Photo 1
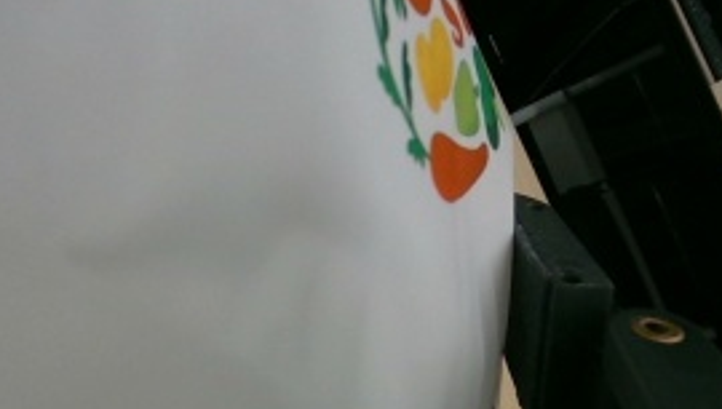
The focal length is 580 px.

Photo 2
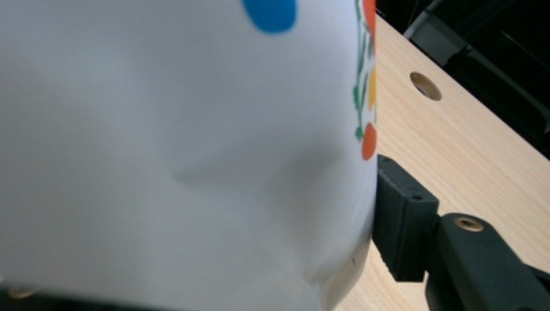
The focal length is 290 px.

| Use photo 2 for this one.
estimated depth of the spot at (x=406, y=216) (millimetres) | 73 |
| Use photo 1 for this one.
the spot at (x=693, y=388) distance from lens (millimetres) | 61 |
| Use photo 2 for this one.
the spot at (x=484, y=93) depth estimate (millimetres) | 1008 |
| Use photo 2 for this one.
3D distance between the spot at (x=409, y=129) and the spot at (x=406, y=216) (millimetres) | 250 |
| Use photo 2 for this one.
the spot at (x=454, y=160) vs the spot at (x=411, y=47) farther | spot at (x=411, y=47) |
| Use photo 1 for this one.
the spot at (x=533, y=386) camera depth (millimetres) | 84 |
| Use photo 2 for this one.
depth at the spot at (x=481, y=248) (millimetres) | 61 |
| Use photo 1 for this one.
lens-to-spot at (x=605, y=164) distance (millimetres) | 1680 |
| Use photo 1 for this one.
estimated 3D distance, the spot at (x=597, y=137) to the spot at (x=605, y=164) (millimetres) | 82 |
